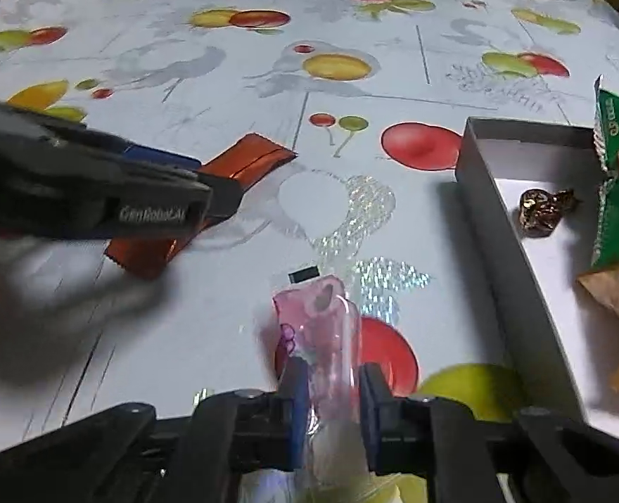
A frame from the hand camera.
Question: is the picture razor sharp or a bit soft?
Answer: a bit soft

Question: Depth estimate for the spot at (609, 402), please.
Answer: ~18.5 centimetres

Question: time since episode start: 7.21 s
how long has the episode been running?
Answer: 7.21 s

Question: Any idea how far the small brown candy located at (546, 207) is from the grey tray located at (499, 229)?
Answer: ~5.6 centimetres

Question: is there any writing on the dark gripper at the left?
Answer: yes

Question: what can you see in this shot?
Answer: two grippers, some wrapped items, a box and a patterned tablecloth

